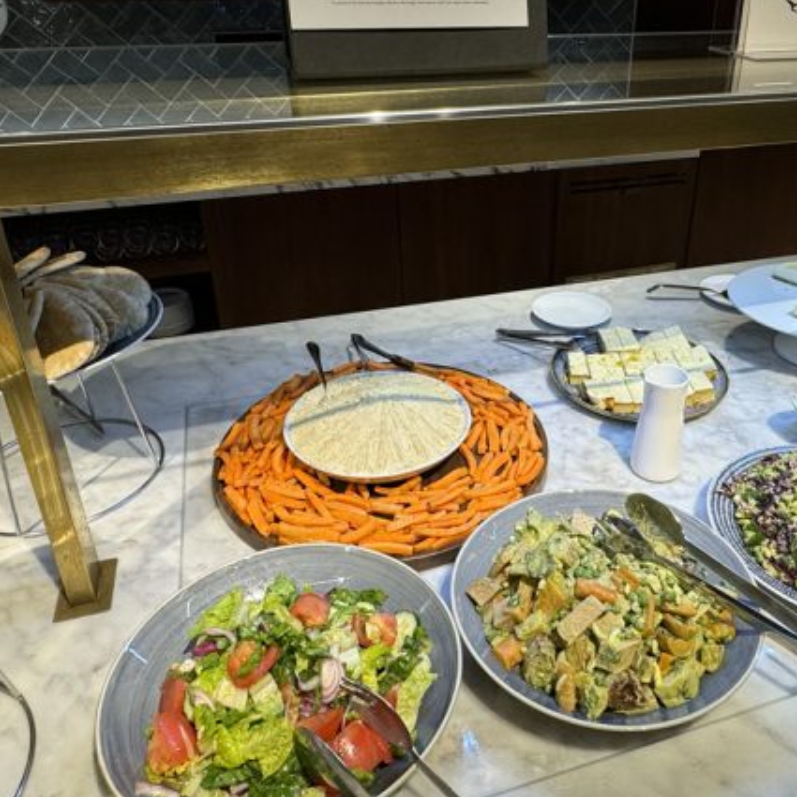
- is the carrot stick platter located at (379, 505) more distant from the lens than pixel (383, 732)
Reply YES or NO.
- YES
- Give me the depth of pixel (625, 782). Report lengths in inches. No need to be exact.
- 30 in
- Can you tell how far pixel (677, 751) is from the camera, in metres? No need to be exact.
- 0.78 m
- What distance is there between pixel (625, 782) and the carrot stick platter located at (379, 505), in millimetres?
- 368 mm
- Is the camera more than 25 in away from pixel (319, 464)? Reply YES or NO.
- YES
